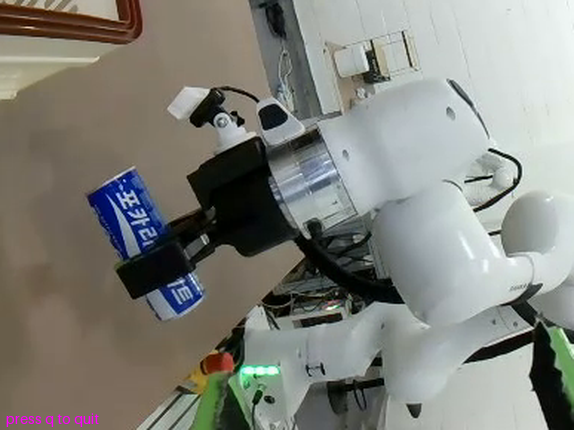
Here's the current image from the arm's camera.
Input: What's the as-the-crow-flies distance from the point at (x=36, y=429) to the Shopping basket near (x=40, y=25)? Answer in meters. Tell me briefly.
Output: Straight line: 0.340 meters.
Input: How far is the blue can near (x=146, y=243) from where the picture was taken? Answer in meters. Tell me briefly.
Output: About 0.446 meters.
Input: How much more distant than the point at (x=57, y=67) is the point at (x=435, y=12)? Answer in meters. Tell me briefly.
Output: 3.724 meters farther.
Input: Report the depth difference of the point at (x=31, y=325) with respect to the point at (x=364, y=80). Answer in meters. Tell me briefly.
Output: I'd say -2.360 meters.
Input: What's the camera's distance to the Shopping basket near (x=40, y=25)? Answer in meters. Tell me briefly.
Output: I'd estimate 0.241 meters.
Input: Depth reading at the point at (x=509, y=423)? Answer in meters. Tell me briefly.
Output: 3.680 meters.
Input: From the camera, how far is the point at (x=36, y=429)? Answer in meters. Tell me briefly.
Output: About 0.411 meters.
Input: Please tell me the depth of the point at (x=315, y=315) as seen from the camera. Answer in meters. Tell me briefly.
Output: 2.923 meters from the camera.
